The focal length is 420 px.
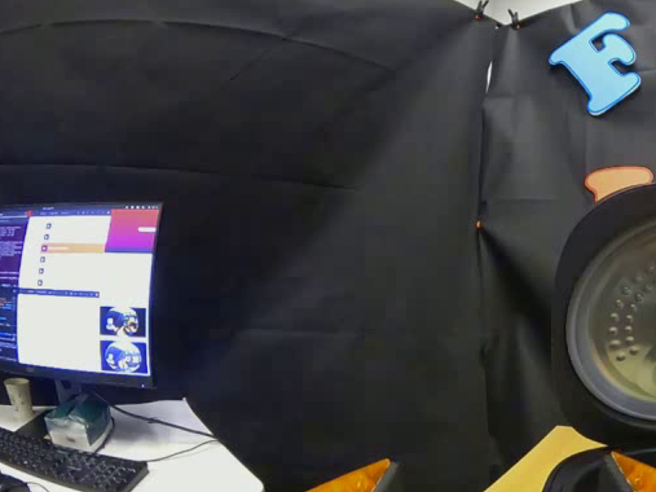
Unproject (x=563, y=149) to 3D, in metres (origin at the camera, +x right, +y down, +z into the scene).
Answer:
(0.560, -0.294, 0.883)

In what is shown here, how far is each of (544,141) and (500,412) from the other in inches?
31.90

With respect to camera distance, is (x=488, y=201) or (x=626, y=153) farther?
(x=488, y=201)

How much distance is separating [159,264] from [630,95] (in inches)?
43.62

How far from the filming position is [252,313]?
81.6 cm

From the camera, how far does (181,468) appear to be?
1.538 feet

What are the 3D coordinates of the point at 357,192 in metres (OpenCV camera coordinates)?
(0.061, -0.133, 0.911)

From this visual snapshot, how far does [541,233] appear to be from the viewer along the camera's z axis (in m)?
0.86

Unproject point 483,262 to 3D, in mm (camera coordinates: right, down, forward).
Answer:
(390, 45, 985)

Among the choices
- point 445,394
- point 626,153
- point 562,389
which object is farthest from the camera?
point 445,394

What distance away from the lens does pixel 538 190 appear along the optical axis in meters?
0.90

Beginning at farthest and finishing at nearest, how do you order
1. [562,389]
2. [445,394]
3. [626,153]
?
[445,394], [626,153], [562,389]

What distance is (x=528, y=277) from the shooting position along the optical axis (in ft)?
2.82

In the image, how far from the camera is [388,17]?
3.087 ft

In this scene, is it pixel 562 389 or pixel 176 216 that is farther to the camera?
pixel 176 216

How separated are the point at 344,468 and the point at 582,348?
74.0 centimetres

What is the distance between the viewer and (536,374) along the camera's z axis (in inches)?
32.08

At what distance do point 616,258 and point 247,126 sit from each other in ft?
2.43

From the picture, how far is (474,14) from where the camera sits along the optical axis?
108.7 centimetres

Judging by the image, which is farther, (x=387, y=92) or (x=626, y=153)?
(x=387, y=92)

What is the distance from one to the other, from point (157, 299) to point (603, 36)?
1.26 m

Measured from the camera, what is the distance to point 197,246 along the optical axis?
779mm

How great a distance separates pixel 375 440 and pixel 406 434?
8.0cm
